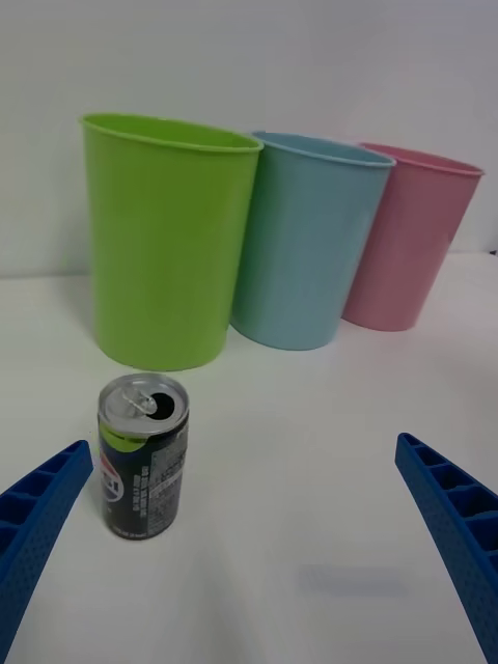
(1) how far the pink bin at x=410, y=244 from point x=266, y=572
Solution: Roughly 16.1 inches.
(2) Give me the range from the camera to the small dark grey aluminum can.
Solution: Roughly 8.9 inches.
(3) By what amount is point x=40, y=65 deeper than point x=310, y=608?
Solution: Roughly 7.6 inches.
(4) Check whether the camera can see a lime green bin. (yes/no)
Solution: Yes.
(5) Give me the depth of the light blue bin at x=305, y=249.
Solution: Roughly 16.6 inches.
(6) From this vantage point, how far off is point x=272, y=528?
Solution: Roughly 11.3 inches.
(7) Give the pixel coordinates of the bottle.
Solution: Bottle not found.
